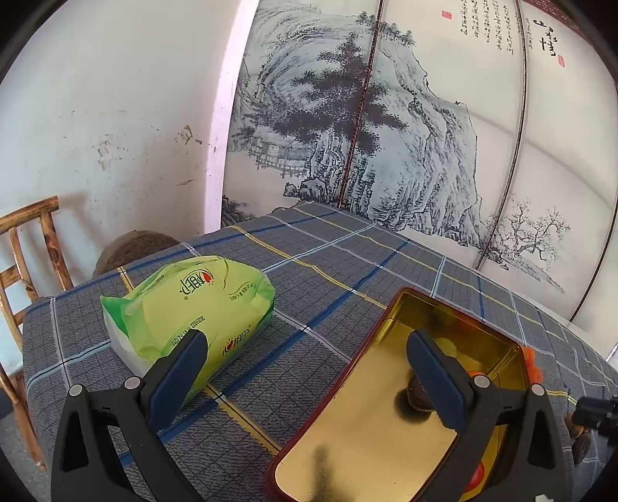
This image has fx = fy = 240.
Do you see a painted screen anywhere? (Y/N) Y
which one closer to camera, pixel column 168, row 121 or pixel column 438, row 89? pixel column 438, row 89
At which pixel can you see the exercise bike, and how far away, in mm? Not in frame
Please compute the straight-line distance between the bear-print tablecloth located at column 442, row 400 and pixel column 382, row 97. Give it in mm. No bear-print tablecloth in view
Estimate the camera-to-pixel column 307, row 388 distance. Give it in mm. 169
